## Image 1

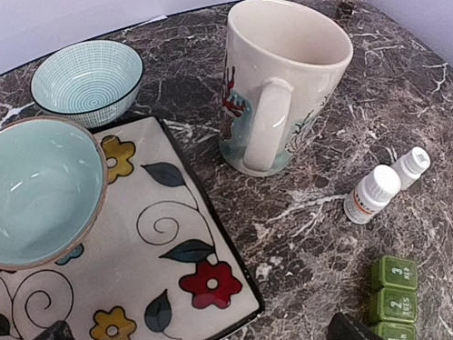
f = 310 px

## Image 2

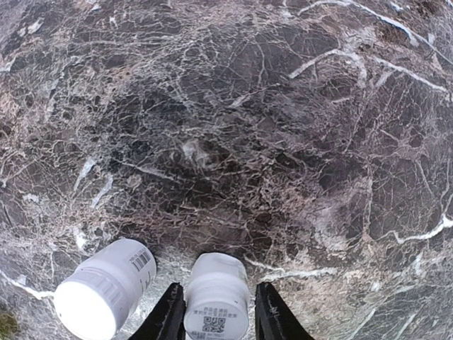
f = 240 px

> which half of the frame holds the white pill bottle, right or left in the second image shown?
left
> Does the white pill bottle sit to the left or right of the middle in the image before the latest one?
right
